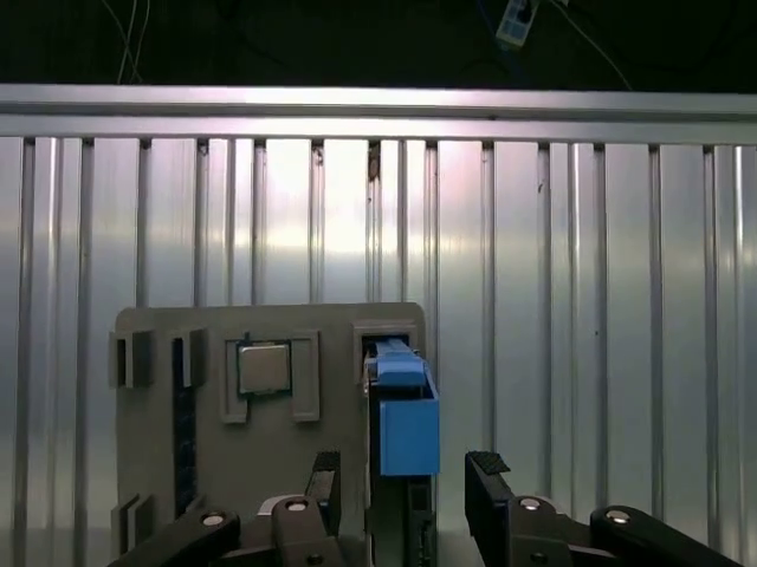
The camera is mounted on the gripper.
Q1. Before I pick it up, is the processor chip at pixel column 261, row 367 wider than 0.02 m? Answer yes or no.
A1. Yes.

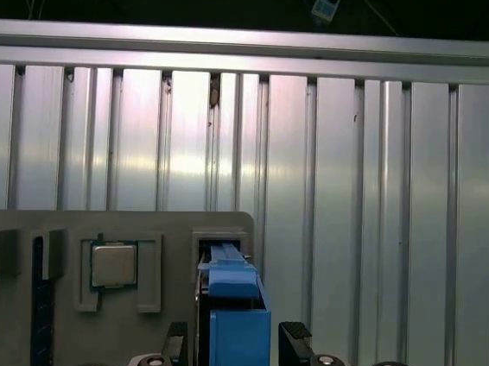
Q2. Before I pick it up, is the chip at pixel column 114, row 266 wider than 0.02 m? Answer yes or no.
A2. Yes.

